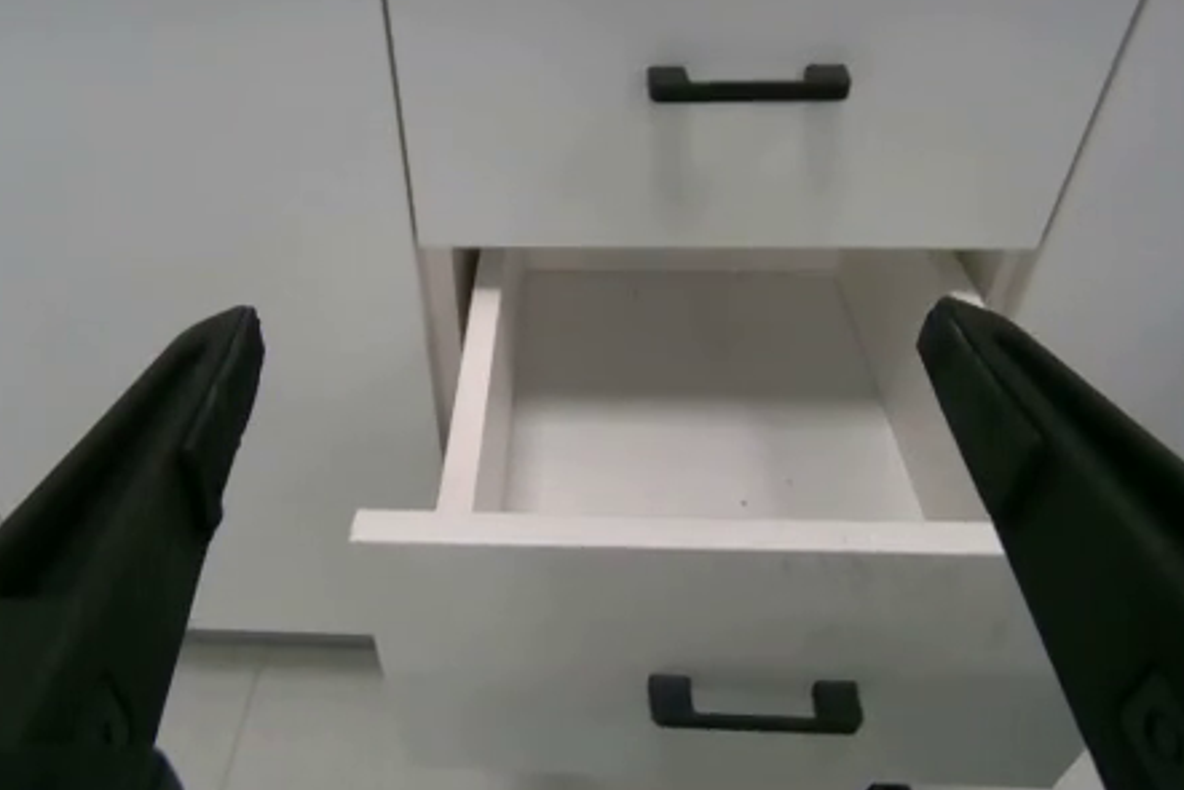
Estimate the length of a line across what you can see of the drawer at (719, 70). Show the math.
Physical size ≈ 36.4 cm
Opposite edges: (397, 70), (1107, 70)
Size in the image = 1107 - 397 = 710 px
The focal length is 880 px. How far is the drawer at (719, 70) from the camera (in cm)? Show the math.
Distance from the camera = focal length · physical size / size in the image = 880 · 36.4 / 710 = 45.1 cm
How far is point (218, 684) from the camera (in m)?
0.874
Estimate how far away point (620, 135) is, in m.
0.478
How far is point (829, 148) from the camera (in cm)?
48.0
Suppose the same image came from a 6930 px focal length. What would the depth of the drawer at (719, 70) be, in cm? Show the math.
Distance from the camera = focal length · physical size / size in the image = 6930 · 36.4 / 710 = 355.3 cm
